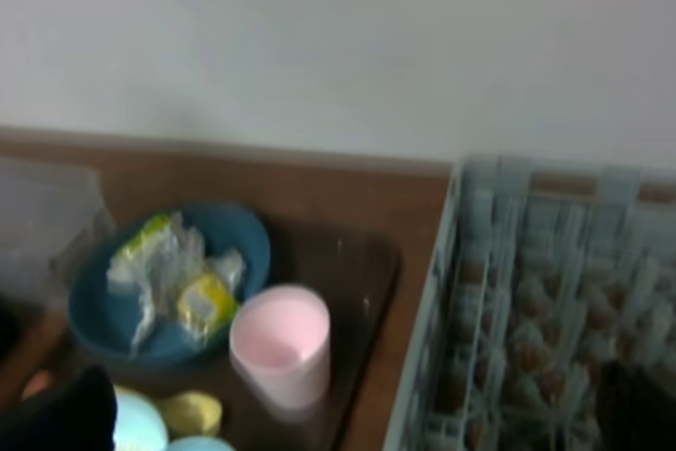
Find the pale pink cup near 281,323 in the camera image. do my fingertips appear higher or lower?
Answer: Lower
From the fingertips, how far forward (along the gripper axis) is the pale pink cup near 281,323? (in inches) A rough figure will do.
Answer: 10 inches
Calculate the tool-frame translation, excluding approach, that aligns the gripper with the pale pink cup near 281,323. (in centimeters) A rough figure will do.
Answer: Left: 6 centimeters; down: 17 centimeters
